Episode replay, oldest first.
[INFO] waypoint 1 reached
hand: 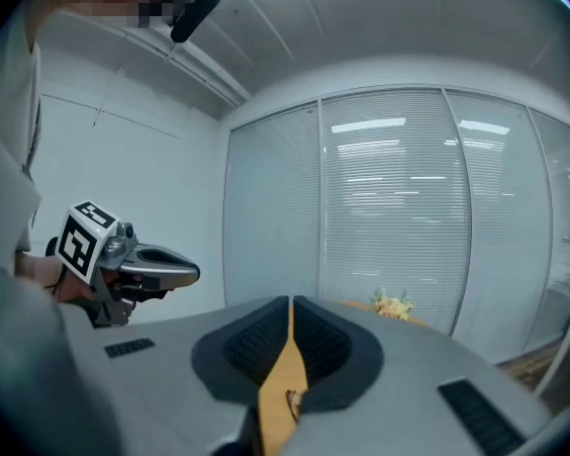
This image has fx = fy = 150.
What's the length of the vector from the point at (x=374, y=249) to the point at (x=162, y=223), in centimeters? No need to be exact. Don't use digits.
One hundred seventy-nine centimetres
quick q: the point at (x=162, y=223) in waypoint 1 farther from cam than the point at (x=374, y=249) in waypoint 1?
Yes
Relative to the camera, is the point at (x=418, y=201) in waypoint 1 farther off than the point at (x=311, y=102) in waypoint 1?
No
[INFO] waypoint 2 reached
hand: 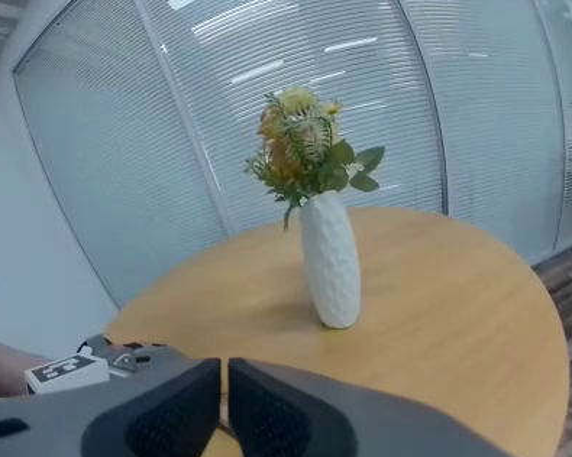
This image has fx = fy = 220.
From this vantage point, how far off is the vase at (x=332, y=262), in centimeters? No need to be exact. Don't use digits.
Twenty-eight centimetres
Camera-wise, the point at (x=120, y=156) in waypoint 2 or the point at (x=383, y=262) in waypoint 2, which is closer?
The point at (x=383, y=262) in waypoint 2
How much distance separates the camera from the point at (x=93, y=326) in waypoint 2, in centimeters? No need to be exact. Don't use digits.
One hundred five centimetres
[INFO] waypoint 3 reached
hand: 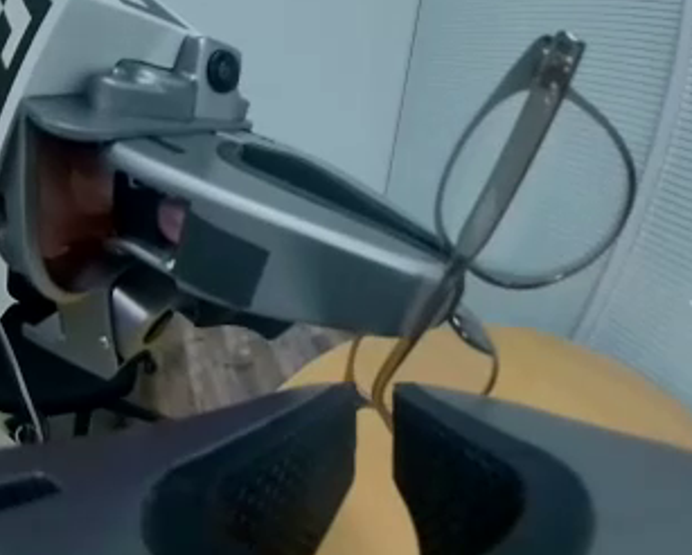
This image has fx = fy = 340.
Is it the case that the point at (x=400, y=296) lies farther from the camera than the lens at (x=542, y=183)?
No
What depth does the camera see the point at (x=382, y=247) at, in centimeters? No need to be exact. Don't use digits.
Eleven centimetres
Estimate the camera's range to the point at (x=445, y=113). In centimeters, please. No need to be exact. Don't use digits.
One hundred eighteen centimetres
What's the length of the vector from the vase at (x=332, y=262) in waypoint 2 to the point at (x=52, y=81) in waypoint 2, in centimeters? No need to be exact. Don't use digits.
One hundred sixty-nine centimetres
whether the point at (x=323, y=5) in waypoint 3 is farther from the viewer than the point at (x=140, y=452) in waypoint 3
Yes
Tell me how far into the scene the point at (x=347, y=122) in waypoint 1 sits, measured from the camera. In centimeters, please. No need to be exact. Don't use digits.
Ninety-nine centimetres
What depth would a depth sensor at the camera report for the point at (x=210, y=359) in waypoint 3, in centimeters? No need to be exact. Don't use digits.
One hundred forty-one centimetres
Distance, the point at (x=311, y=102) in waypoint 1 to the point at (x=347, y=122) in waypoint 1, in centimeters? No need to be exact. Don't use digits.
Forty-one centimetres
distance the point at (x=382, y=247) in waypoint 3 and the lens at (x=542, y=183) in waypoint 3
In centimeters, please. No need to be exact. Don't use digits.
One hundred three centimetres
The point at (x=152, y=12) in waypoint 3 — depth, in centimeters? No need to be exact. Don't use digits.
Eleven centimetres
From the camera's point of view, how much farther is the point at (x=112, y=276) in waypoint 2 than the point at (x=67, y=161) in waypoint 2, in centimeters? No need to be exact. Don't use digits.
Twenty-eight centimetres
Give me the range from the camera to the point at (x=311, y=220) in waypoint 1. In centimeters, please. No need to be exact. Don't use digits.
One hundred fifteen centimetres
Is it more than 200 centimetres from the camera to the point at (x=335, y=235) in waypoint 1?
No
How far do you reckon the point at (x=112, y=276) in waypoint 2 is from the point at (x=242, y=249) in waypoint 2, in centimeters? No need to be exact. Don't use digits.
One hundred eleven centimetres
